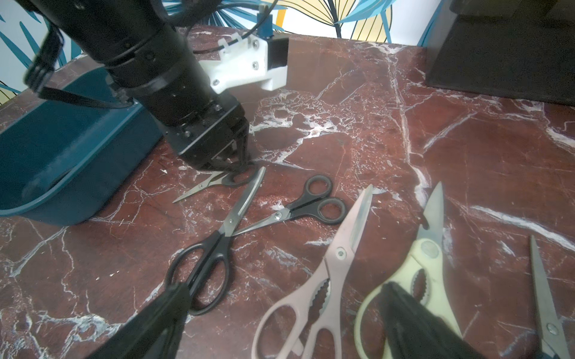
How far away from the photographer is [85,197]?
238 mm

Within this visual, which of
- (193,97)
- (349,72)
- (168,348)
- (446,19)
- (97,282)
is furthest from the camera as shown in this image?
(349,72)

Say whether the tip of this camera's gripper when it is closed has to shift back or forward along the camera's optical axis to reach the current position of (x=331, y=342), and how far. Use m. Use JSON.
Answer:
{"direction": "forward", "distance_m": 0.083}

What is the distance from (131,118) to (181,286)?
0.835ft

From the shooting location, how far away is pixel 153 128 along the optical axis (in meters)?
0.300

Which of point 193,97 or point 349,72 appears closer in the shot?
point 193,97

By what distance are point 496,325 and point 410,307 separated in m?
0.184

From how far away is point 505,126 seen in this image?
28.2 cm

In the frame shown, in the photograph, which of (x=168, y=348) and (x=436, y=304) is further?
(x=436, y=304)

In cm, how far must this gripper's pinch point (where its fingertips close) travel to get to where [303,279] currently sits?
12.2

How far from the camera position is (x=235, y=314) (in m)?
0.195

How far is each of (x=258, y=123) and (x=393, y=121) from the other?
208mm

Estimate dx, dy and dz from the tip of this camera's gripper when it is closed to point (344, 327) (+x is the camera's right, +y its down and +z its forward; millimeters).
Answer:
(55, 77, 87)

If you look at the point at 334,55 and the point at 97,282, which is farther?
the point at 334,55

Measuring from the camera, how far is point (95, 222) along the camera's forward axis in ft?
0.856

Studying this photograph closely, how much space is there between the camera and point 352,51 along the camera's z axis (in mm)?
414

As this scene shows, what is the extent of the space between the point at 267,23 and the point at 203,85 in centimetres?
8.6

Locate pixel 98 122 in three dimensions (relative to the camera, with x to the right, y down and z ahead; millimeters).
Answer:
(-324, -89, 356)

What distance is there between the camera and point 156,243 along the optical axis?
0.785 ft

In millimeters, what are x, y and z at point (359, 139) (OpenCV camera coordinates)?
(112, -51, 293)

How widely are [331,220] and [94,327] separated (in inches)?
10.23

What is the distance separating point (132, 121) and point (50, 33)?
0.512ft

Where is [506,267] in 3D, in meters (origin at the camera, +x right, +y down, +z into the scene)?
(0.217, 0.081, 0.195)

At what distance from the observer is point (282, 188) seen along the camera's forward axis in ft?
0.863

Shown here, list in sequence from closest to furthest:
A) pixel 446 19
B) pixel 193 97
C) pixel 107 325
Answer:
pixel 193 97, pixel 107 325, pixel 446 19

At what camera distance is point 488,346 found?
167 mm

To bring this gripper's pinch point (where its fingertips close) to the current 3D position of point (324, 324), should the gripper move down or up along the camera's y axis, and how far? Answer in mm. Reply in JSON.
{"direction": "down", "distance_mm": 71}
